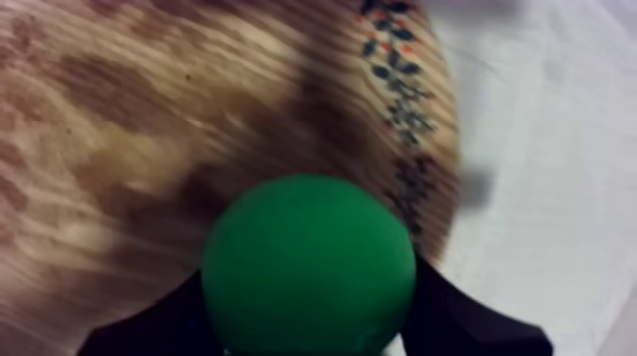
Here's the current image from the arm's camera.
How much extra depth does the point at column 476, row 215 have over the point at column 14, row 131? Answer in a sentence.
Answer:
Subtracting the depth of the point at column 14, row 131 from that of the point at column 476, row 215 gives 5.6 centimetres.
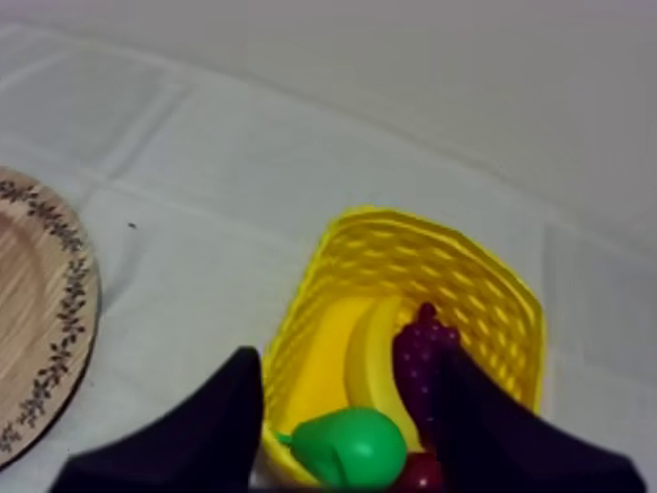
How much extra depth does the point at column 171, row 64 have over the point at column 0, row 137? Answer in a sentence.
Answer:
Subtracting the depth of the point at column 0, row 137 from that of the point at column 171, row 64 gives 12.0 centimetres.
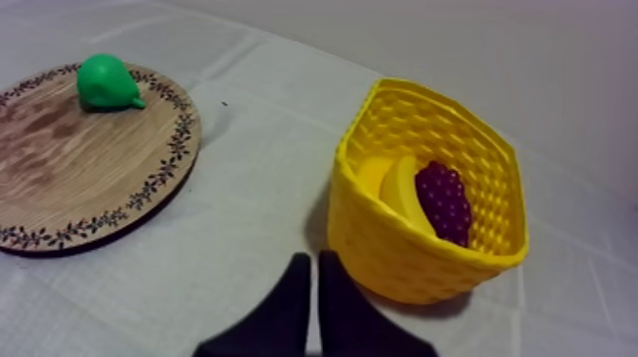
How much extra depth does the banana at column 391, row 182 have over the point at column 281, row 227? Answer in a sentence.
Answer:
Subtracting the depth of the point at column 281, row 227 from that of the banana at column 391, row 182 gives 5.1 centimetres.
